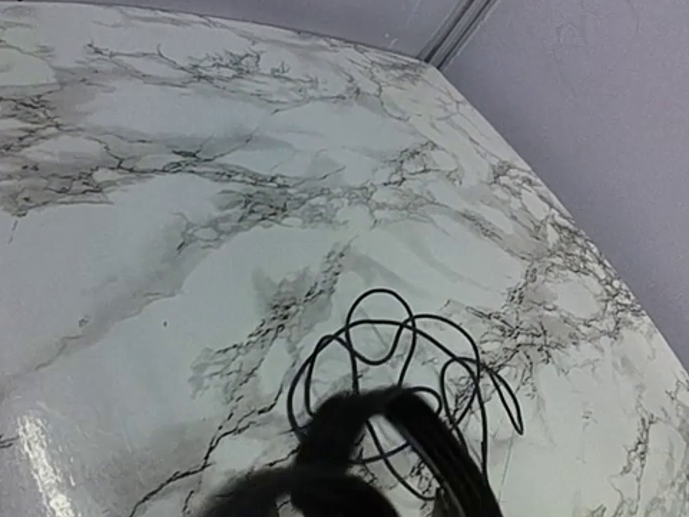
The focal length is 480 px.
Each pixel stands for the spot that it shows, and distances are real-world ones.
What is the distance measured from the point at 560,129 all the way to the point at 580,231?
0.147m

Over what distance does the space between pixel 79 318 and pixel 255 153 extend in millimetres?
158

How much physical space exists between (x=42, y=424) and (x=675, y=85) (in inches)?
25.07

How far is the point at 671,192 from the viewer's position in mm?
475

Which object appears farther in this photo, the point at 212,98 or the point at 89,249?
the point at 212,98

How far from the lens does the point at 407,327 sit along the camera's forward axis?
0.846 feet

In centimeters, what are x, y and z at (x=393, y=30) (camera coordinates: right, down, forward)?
(6.2, -29.4, 57.6)

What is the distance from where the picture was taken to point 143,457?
14.8cm

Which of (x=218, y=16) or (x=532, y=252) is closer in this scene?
(x=532, y=252)

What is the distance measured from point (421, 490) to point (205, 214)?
0.167 m

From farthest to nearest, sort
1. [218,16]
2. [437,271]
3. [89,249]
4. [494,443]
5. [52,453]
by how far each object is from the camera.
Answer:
[218,16] > [437,271] > [494,443] > [89,249] > [52,453]

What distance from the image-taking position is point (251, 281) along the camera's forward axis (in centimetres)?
22.4

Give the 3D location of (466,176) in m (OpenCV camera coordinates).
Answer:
(0.110, -0.074, 0.425)

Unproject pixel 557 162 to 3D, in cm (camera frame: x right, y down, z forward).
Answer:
(27.4, -12.4, 57.3)

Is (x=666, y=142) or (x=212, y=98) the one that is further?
(x=666, y=142)

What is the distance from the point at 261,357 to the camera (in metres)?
0.200

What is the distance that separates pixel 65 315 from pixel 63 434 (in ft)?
0.157

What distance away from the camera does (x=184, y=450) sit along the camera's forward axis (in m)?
0.157

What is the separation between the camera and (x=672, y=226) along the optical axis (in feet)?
1.571

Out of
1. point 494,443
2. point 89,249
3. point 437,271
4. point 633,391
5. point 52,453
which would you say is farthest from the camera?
point 633,391

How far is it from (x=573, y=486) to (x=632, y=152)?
0.427 m

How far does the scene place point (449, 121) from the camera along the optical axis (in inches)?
19.69

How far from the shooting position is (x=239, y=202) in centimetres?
25.4
